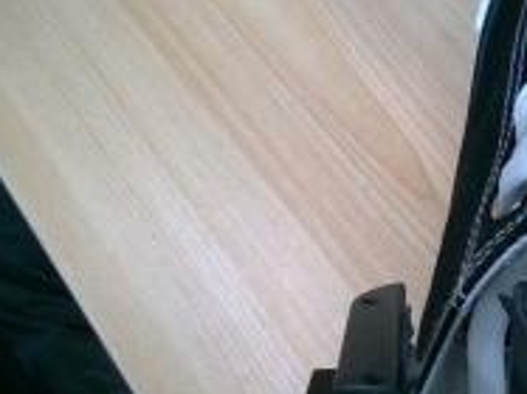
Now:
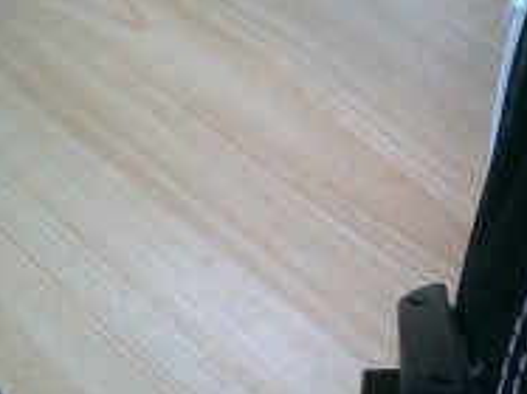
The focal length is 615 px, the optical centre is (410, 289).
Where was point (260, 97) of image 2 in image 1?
[292, 26]
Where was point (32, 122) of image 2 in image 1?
[102, 2]
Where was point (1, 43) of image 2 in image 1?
out of view
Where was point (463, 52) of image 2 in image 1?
[455, 30]
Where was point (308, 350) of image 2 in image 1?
[279, 228]
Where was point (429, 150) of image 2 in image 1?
[410, 98]
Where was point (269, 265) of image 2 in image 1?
[265, 158]
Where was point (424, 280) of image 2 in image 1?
[380, 193]
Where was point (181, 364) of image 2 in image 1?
[177, 218]
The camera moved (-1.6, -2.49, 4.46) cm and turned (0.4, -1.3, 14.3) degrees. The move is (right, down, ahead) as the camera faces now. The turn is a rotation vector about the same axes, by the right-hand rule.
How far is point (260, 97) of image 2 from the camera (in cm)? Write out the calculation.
In image 1: (292, 26)
Lens distortion: small
With the camera's turn undone = (292, 26) rotated by (-0.4, 1.3, -14.3) degrees = (246, 68)
Shift in y = 68 − 97 = -29 px
Pixels from centre = 68 − 289 = -221 px
Depth = (focal length × move down − pixels from centre × move ahead) ÷ shift = (615 × (-2.49) − (-221) × 4.46) ÷ (-29) = (-1531.35 − (-985.66)) ÷ (-29) = -545.69 ÷ (-29) = 18.8 cm
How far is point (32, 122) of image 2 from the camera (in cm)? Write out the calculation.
In image 1: (102, 2)
Lens distortion: small
With the camera's turn undone = (102, 2) rotated by (-0.4, 1.3, -14.3) degrees = (60, 92)
Shift in y = 92 − 122 = -30 px
Pixels from centre = 92 − 289 = -197 px
Depth = (focal length × move down − pixels from centre × move ahead) ÷ shift = (615 × (-2.49) − (-197) × 4.46) ÷ (-30) = (-1531.35 − (-878.62)) ÷ (-30) = -652.73 ÷ (-30) = 21.8 cm
